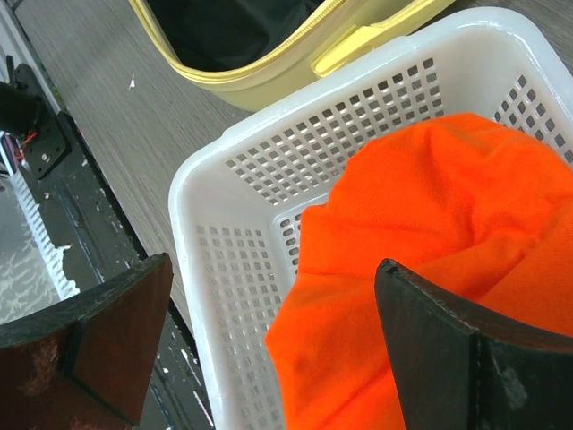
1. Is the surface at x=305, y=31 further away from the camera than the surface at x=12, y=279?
no
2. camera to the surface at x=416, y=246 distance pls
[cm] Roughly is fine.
approximately 22 centimeters
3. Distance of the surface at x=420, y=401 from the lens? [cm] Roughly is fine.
approximately 10 centimeters
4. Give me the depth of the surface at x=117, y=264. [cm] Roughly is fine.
approximately 45 centimeters
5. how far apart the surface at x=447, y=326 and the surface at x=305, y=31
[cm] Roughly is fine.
approximately 23 centimeters
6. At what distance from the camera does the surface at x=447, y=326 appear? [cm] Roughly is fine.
approximately 9 centimeters
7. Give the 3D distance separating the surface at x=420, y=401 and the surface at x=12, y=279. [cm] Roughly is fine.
approximately 58 centimeters
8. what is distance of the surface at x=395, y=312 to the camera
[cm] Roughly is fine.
approximately 12 centimeters
